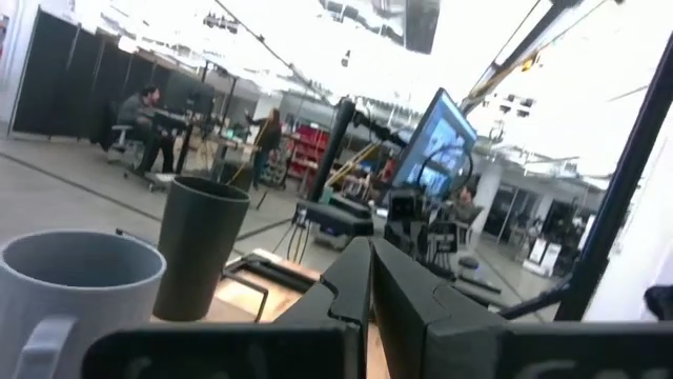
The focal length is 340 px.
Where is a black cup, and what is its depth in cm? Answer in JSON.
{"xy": [198, 247], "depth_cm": 31.0}
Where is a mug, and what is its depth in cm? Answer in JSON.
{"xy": [74, 300], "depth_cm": 17.7}
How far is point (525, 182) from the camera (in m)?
4.16
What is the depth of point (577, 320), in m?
0.69
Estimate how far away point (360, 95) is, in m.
4.47
